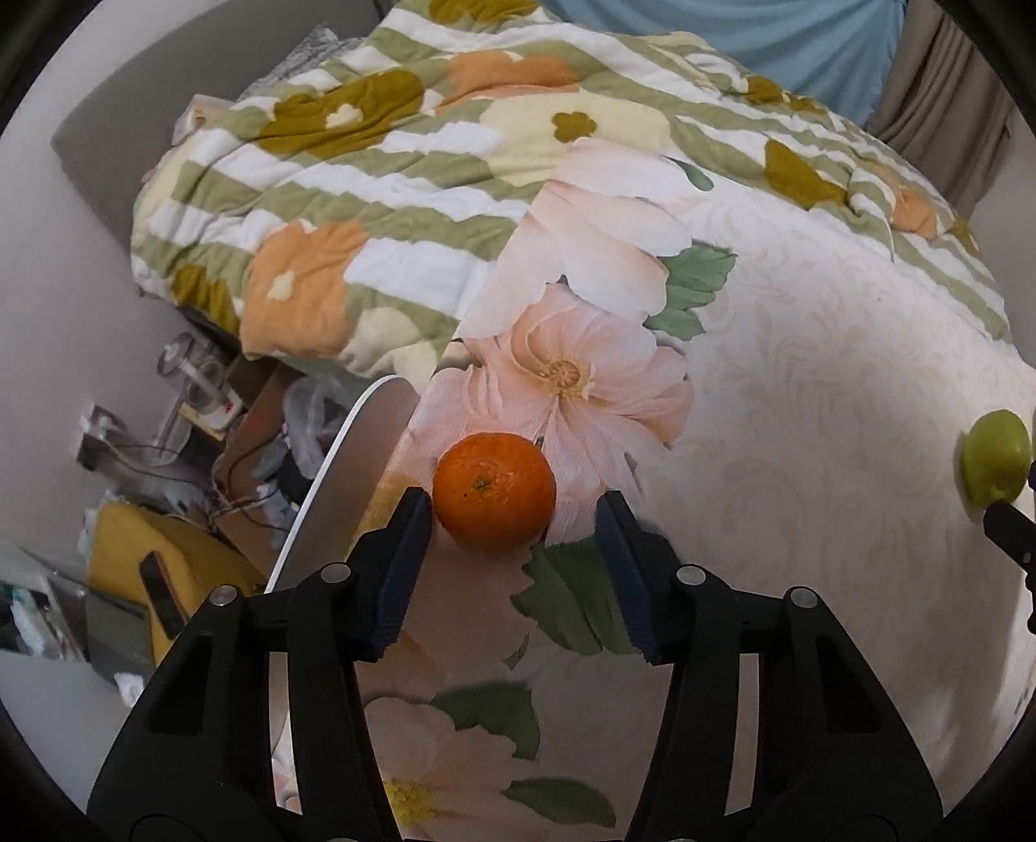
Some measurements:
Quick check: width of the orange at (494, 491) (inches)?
1.4 inches

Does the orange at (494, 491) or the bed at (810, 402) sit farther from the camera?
The bed

